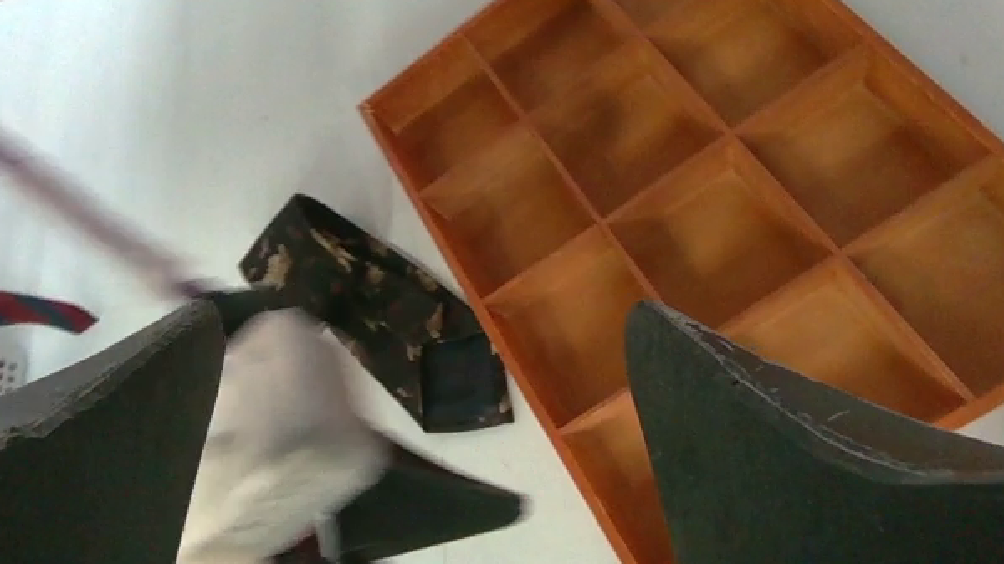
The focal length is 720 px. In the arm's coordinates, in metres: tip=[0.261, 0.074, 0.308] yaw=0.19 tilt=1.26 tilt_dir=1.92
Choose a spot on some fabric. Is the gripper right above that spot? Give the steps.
Fabric: at (399, 320)
Where the gripper would land: (652, 421)
Gap right in the picture ≈ -0.154 m
Gap up in the picture ≈ 0.069 m
Picture right, in the arm's axes = (cos(yaw), sin(yaw)) = (cos(0.19), sin(0.19)) = (0.982, 0.189)
Picture up, in the arm's axes = (-sin(yaw), cos(yaw)) = (-0.189, 0.982)
Move = gap right * picture right + gap up * picture up = -0.154 * (0.982, 0.189) + 0.069 * (-0.189, 0.982) = (-0.164, 0.039) m
Target = tip + move = (0.261, 0.074) + (-0.164, 0.039) = (0.097, 0.113) m
Distance to move = sqrt((-0.164)^2 + 0.039^2) = 0.169 m
Lined up (within 0.02 m)? 0.169 >= 0.02, so no
